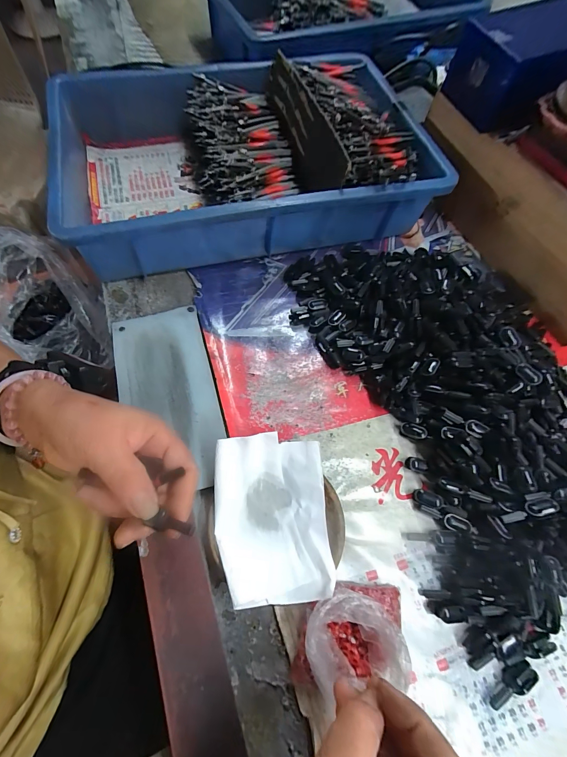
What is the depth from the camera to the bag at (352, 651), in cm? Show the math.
Edge pixels: (333, 595), (332, 719)
Real span across the line of sight ≈ 9.0 cm
Apparent span = √((333 - 332)² + (719 - 595)²) = 124 px
Focal length ≈ 310 px
Distance = focal length × real span / apparent span = 310 × 9.0 / 124 = 22.5 cm
